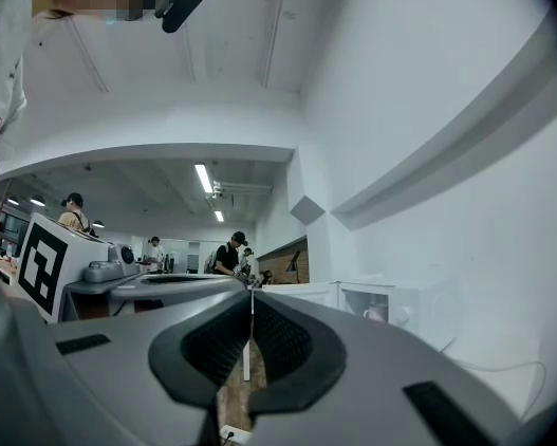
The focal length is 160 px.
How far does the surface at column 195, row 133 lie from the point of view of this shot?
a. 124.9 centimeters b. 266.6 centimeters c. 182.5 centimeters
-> a
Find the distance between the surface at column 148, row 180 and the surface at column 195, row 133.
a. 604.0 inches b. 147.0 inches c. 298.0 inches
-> b
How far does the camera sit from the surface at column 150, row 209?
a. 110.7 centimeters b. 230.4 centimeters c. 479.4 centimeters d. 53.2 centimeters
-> c
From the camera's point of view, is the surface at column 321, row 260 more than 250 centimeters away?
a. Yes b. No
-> b
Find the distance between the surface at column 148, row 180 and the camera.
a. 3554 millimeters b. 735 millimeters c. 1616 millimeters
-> a
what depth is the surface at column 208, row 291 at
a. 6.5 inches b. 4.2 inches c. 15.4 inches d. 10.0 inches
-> b
